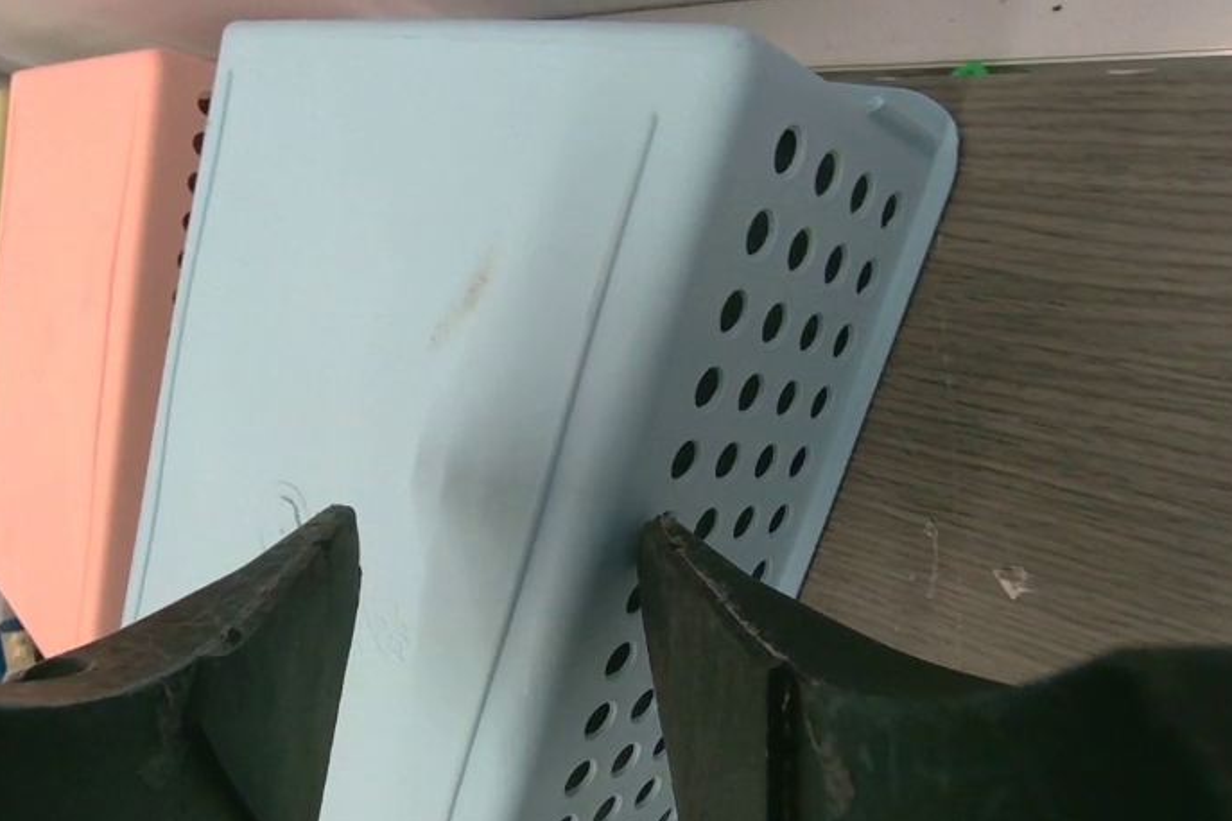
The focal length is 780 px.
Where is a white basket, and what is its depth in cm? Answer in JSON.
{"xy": [513, 203], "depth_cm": 14.5}
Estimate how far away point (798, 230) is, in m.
0.14
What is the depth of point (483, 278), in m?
0.15
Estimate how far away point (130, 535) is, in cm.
30.9
